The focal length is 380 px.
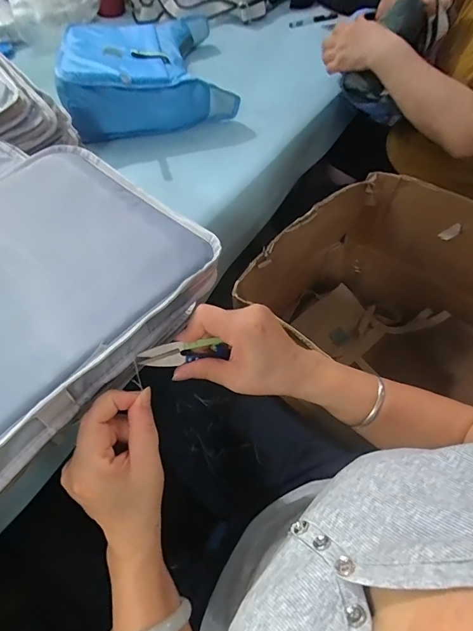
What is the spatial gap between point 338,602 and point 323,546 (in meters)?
0.031

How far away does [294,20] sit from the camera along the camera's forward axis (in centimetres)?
89.1

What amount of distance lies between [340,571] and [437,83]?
0.651 metres

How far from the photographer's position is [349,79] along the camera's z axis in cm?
65.2

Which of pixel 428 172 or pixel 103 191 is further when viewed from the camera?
pixel 428 172

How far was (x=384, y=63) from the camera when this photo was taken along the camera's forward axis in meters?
0.591

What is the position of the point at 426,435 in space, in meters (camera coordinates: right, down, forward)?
(0.175, 0.110, 0.351)

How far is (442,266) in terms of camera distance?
0.803 metres

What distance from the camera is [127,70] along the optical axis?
2.063 feet

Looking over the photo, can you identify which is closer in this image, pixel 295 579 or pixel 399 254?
pixel 295 579

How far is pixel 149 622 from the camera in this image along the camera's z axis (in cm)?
28.1

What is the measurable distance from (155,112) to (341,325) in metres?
0.612

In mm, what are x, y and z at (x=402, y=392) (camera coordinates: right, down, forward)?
(166, 77, 382)

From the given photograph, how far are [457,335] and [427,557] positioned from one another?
0.725m

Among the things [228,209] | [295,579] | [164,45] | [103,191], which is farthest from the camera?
[164,45]

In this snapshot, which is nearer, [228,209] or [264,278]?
[228,209]

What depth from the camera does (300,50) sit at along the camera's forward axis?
0.807 metres

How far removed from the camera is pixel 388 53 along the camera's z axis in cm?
57.6

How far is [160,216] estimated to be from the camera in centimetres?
36.8

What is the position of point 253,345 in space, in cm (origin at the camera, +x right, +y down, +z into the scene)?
(1.4, 2.5, 32.2)

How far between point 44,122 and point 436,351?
2.726 ft

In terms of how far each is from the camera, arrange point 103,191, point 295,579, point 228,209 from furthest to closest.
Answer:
point 228,209, point 103,191, point 295,579

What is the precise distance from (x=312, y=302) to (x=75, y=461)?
0.748 metres
